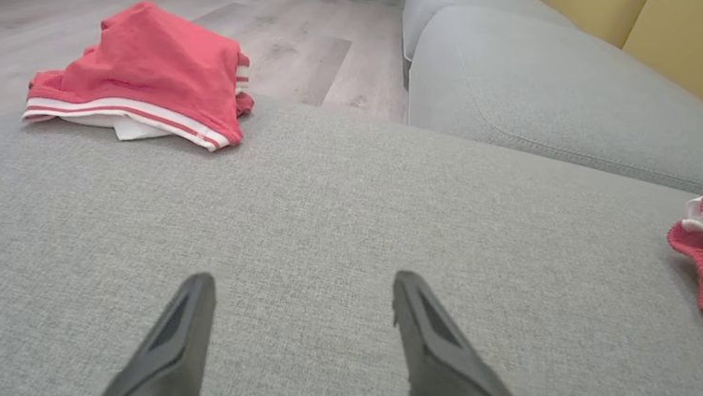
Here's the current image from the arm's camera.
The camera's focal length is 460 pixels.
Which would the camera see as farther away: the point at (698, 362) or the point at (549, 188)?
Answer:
point at (549, 188)
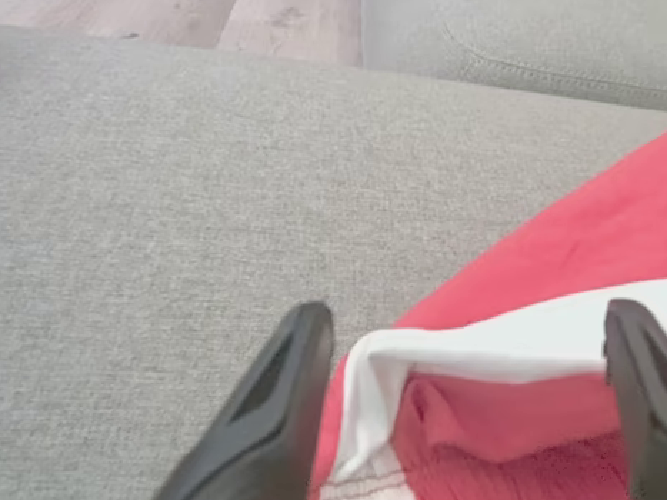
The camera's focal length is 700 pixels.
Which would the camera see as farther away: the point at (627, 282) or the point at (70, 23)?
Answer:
point at (70, 23)
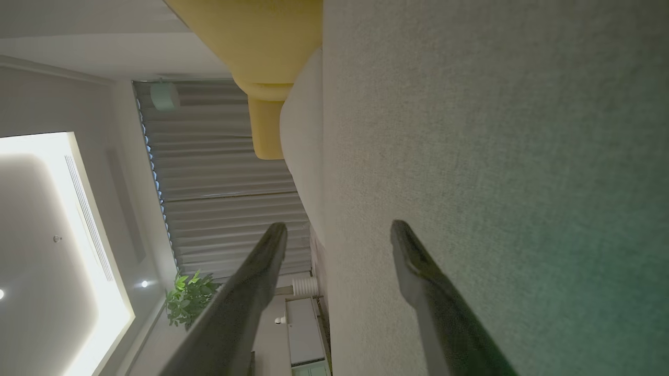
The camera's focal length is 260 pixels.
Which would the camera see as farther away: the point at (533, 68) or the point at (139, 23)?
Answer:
point at (139, 23)
